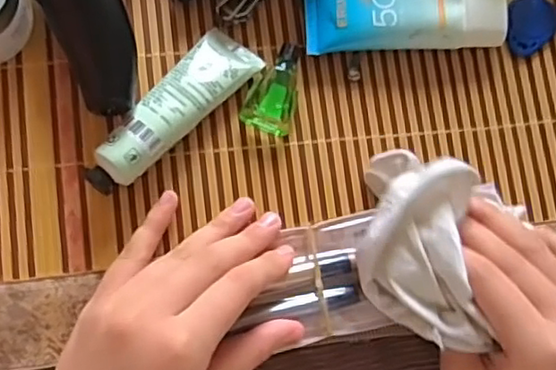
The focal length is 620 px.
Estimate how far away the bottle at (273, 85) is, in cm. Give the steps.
Endpoints: (289, 44), (261, 133)
Physical span ~ 5.2 cm
Span in the image = sqrt((289 - 261)**2 + (133 - 44)**2) = 93 px
Depth = focal length * physical span / span in the image = 620 * 5.2 / 93 = 34.7 cm
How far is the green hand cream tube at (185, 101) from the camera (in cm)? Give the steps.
Endpoints: (90, 184), (242, 45)
Physical span ~ 10.8 cm
Span in the image = sqrt((242 - 90)**2 + (184 - 45)**2) = 206 px
Depth = focal length * physical span / span in the image = 620 * 10.8 / 206 = 32.5 cm
